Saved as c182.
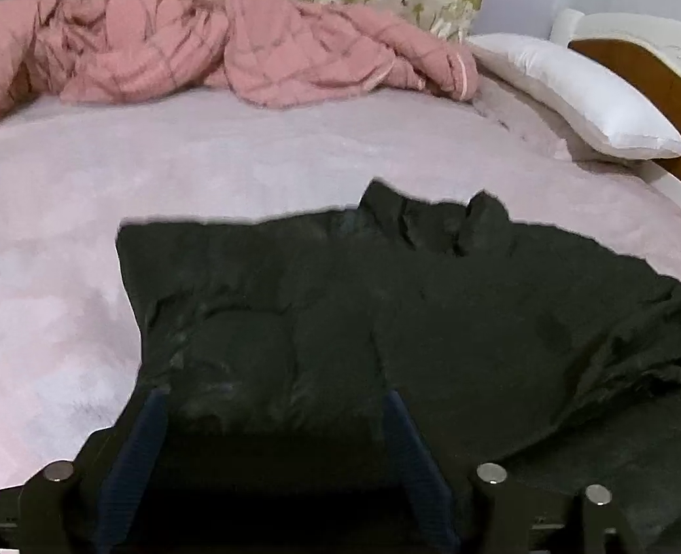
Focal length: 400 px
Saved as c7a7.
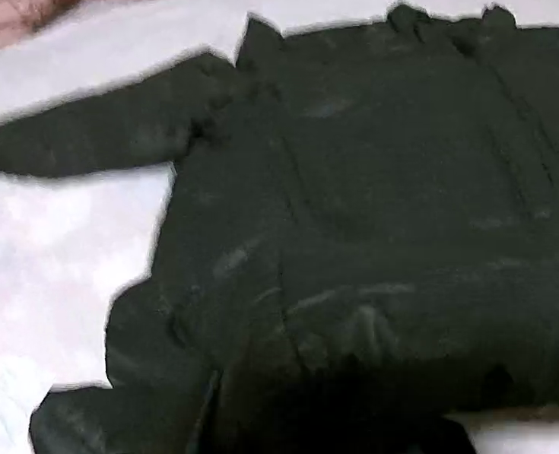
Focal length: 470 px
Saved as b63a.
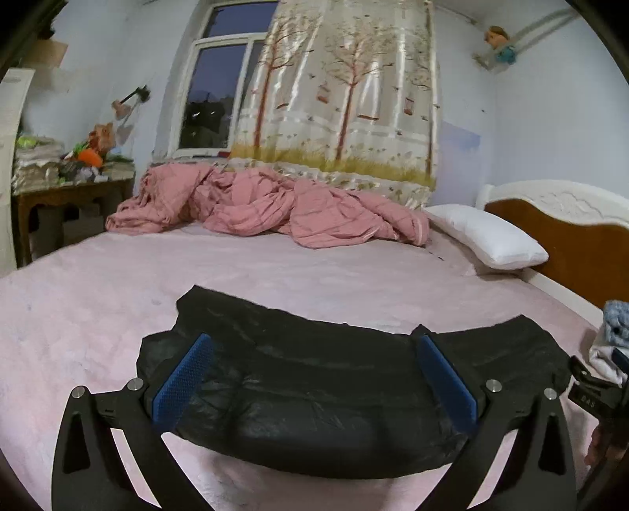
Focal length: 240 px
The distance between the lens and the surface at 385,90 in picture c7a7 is 0.406 m.
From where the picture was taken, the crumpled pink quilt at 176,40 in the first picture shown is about 0.709 m away.
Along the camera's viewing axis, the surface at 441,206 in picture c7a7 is 0.273 m out.
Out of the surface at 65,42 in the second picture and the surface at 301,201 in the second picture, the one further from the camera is the surface at 65,42 in the second picture.
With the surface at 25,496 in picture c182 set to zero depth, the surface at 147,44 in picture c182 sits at 0.633 m.
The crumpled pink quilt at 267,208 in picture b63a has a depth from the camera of 1.001 m.
